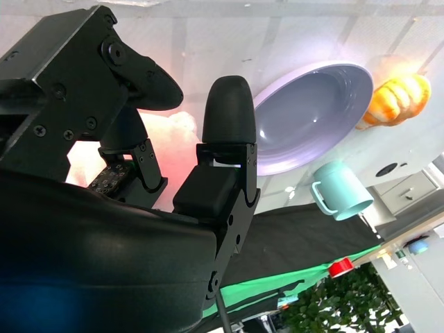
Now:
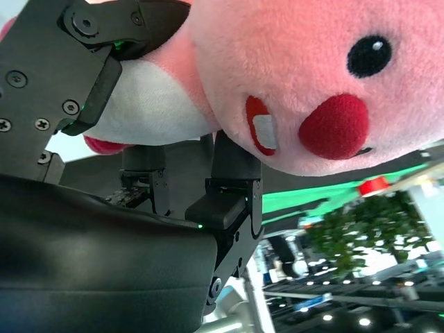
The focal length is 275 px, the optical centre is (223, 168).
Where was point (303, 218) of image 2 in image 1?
[281, 299]
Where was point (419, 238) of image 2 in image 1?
[389, 311]
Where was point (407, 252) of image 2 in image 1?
[382, 327]
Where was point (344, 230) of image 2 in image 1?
[318, 307]
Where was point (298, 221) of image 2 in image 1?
[277, 302]
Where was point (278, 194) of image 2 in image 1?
[261, 280]
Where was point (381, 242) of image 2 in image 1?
[355, 317]
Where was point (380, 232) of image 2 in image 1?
[352, 307]
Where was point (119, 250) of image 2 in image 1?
on the gripper
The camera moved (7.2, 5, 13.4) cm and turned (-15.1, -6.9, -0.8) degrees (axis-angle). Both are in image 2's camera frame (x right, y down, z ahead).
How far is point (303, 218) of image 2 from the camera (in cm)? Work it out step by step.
In image 1: (281, 299)
Lens distortion: small
Without the rotation = (281, 299) rotated by (15.1, 6.9, 0.8) degrees = (309, 222)
Shift in x = 309 − 303 = 6 px, too small to triangulate
Depth ≈ 134.9 cm
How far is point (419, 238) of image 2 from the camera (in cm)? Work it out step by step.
In image 1: (389, 311)
Lens distortion: small
Without the rotation = (389, 311) rotated by (15.1, 6.9, 0.8) degrees = (417, 238)
Shift in x = 417 − 419 = -2 px, too small to triangulate
Depth ≈ 335.2 cm
